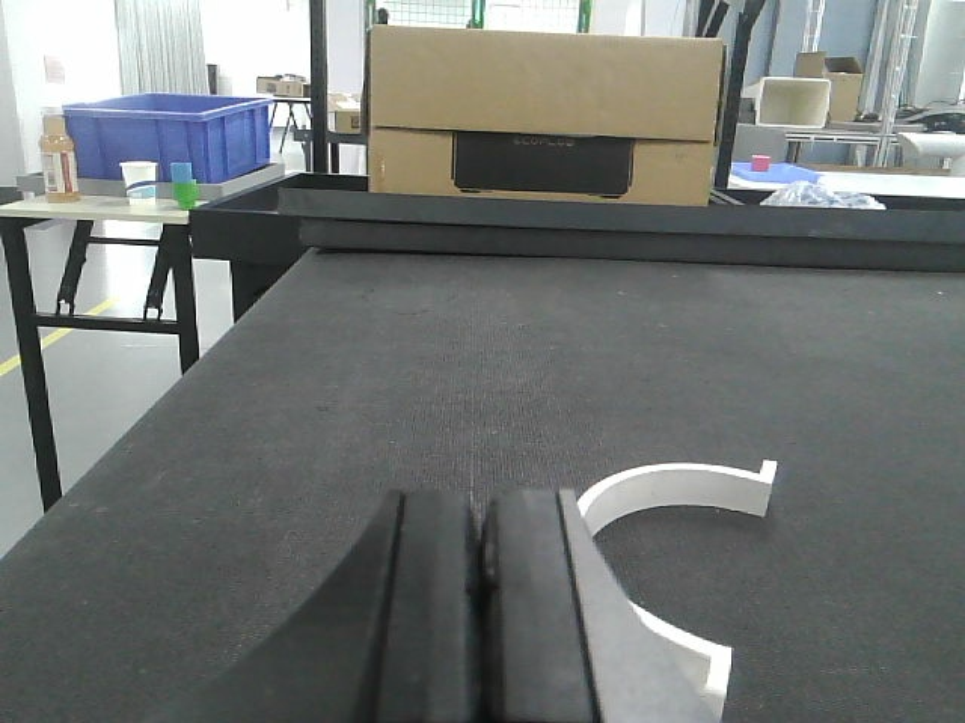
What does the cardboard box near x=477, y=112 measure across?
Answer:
21.5cm
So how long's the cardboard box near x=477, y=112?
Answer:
46.8cm
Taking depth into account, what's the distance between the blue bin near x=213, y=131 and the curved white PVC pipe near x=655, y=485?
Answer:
142.8cm
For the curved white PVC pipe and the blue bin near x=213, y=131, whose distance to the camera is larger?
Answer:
the blue bin
